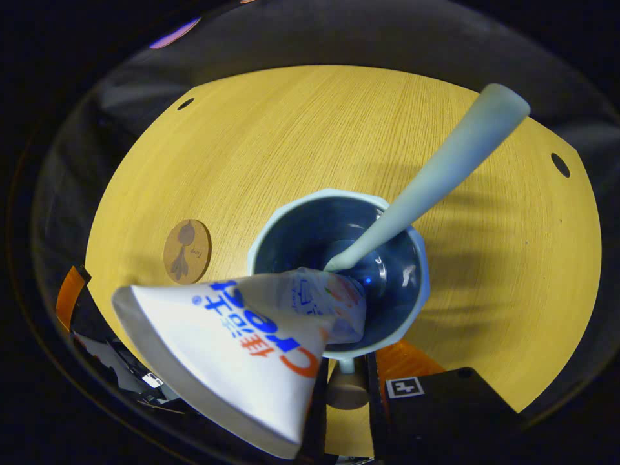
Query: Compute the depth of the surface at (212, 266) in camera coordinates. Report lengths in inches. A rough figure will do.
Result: It's roughly 8 in from the lens.
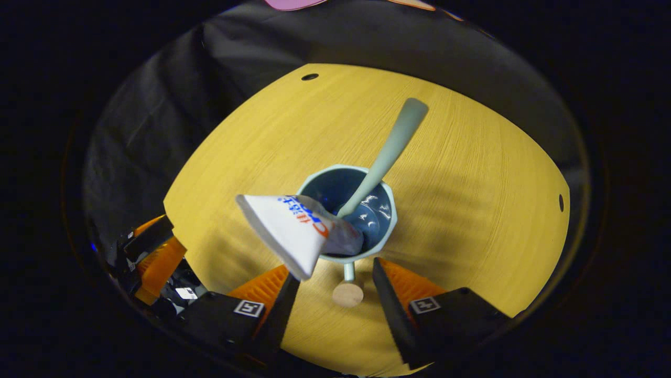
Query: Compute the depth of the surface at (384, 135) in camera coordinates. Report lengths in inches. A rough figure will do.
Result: It's roughly 11 in from the lens.
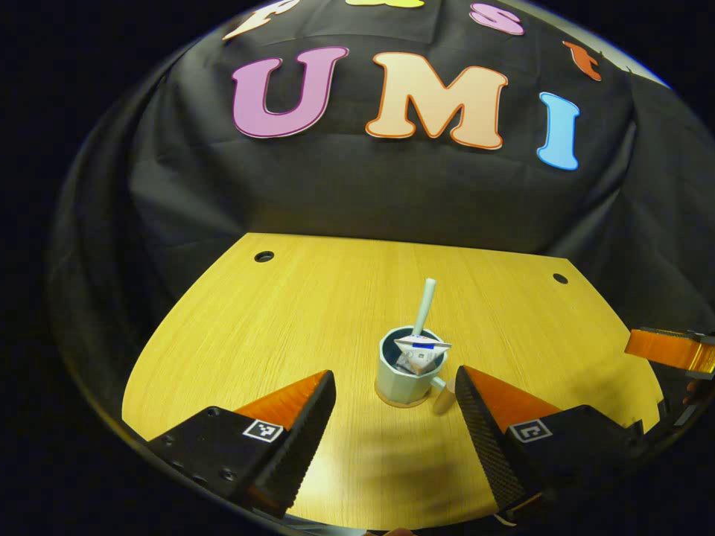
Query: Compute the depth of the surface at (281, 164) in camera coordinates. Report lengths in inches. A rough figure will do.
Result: It's roughly 21 in from the lens.
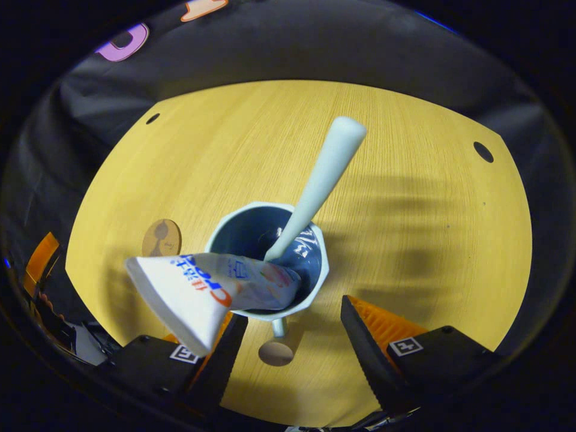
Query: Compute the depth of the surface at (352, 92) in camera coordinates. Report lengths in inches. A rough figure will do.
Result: It's roughly 12 in from the lens.
